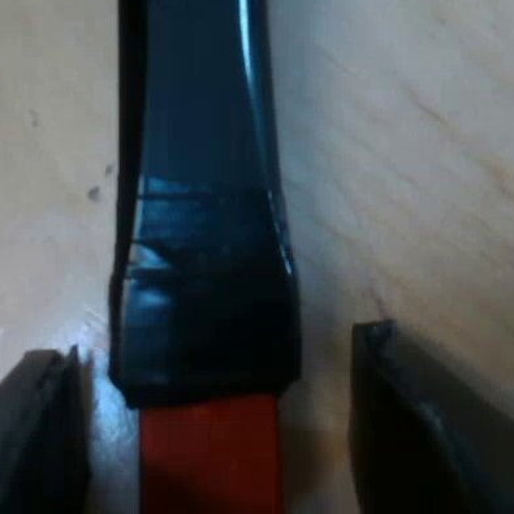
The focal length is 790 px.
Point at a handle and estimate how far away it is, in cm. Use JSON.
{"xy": [195, 150], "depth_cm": 10.2}
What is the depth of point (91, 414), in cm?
12.3
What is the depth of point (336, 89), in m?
0.136
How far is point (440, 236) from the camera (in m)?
0.131
